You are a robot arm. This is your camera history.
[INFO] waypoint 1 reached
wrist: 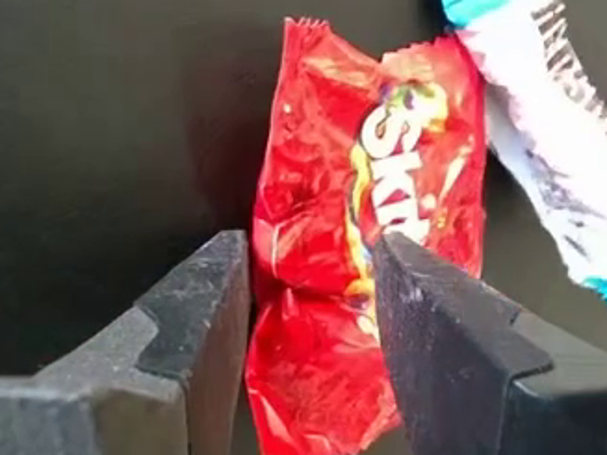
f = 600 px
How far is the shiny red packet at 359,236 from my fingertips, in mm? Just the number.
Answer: 10
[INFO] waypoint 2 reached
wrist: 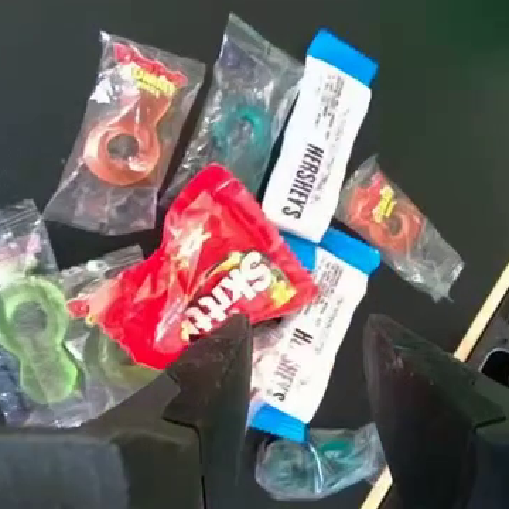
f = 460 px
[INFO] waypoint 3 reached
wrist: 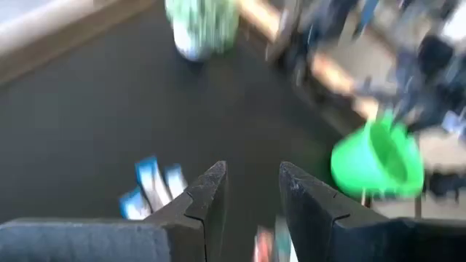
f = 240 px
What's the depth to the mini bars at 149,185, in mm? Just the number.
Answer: 376
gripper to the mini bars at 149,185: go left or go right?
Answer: left
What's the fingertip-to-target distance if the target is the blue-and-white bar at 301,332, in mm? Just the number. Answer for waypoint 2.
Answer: 89
